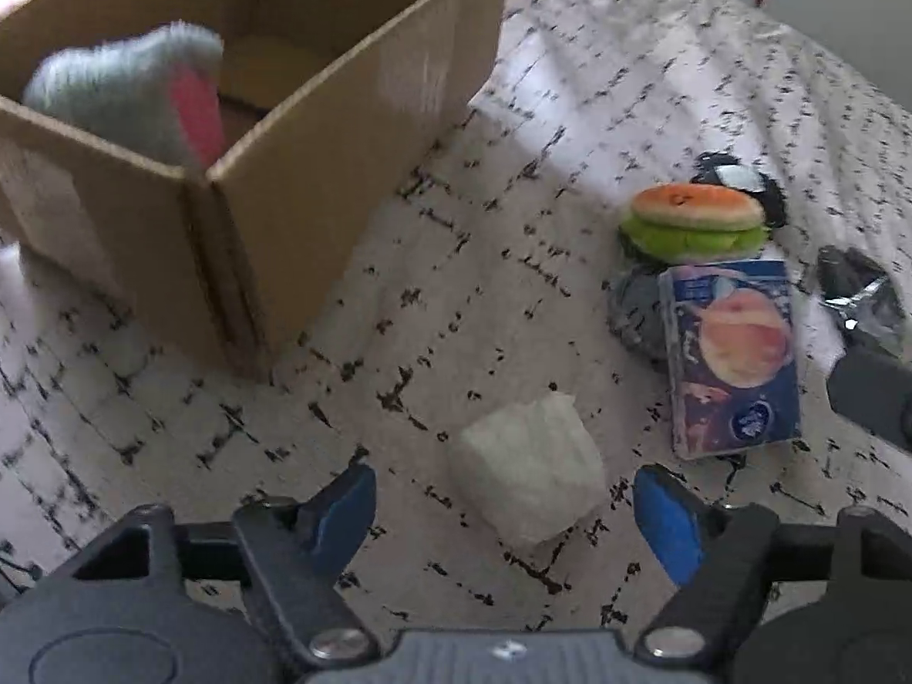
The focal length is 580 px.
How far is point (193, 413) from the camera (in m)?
0.171
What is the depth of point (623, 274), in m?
0.235
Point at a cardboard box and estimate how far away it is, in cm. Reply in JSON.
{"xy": [331, 133], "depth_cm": 14.2}
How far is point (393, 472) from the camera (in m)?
0.179
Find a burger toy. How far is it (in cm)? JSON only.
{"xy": [697, 221], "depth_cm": 20.9}
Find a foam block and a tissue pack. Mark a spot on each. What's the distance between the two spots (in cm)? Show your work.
Foam block: at (531, 468), depth: about 17.4 cm
Tissue pack: at (735, 356), depth: about 19.4 cm
Offset in the image plane: about 8.1 cm
Depth offset = 19.4 - 17.4 = 2.0 cm
Total distance = sqrt(offset in the image plane^2 + depth offset^2) = sqrt(8.1^2 + 2.0^2) = 8.3 cm
